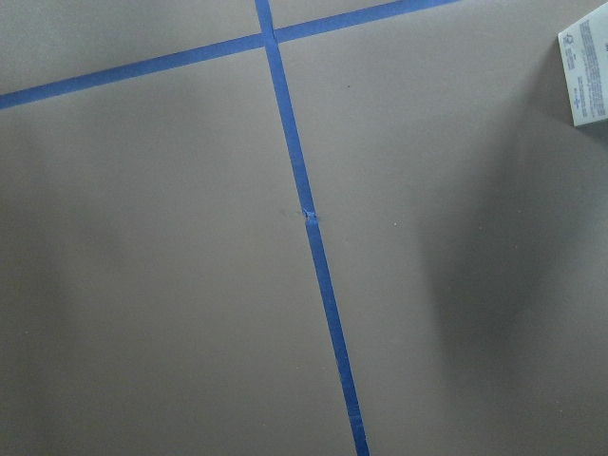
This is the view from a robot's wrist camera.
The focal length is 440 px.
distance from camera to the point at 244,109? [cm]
33.0
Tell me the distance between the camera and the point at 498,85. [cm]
32.7
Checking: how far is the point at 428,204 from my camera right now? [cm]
33.6
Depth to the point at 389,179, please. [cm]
33.4
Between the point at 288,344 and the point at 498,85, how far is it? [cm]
25.2
